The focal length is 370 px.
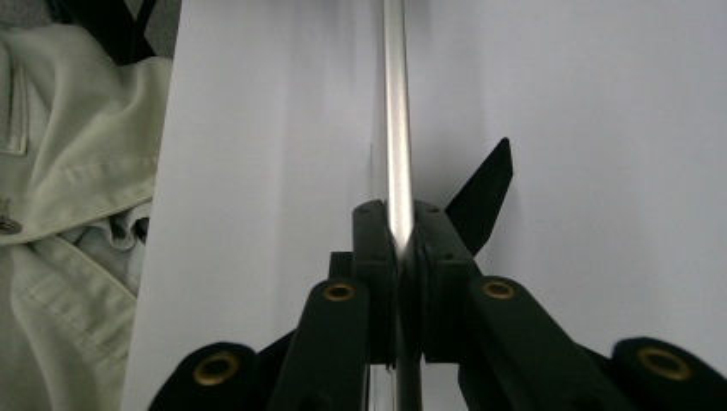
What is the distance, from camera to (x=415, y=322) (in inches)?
3.33

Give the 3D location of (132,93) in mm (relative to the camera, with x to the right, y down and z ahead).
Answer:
(-205, -100, 330)

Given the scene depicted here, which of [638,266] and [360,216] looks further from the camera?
[638,266]

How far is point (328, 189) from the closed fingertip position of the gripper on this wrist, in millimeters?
156

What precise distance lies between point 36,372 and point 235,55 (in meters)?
0.267

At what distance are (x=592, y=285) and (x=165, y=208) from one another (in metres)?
0.296

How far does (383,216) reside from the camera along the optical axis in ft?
0.338

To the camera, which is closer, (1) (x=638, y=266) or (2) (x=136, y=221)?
(1) (x=638, y=266)

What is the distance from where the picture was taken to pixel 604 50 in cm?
27.0

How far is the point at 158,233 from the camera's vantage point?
0.267m

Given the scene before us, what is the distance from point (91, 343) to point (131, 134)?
164mm

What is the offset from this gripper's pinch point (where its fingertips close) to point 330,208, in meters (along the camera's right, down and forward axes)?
(-0.032, -0.005, 0.148)

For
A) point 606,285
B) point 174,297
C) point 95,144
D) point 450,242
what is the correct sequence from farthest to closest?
point 95,144 → point 174,297 → point 606,285 → point 450,242

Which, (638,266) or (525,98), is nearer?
(638,266)

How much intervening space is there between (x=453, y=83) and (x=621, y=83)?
118 millimetres

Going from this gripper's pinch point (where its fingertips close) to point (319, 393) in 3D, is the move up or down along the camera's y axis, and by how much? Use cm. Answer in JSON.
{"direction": "down", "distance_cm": 1.8}

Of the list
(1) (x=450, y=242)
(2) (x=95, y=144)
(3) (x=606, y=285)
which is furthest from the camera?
(2) (x=95, y=144)

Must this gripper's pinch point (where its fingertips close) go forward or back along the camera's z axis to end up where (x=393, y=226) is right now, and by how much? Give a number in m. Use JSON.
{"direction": "back", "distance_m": 0.020}

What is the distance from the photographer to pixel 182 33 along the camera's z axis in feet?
0.998

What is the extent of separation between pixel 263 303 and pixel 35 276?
15.4cm

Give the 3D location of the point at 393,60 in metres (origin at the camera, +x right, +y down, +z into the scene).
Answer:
(0.008, -0.040, 0.103)

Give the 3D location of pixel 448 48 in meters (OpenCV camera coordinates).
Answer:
(0.065, -0.118, 0.281)

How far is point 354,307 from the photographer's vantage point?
0.066m

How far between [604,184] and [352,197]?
17.0 centimetres

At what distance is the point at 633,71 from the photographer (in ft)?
0.869

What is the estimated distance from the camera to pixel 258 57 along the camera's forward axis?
0.293 meters

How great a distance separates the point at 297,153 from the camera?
27.2 cm
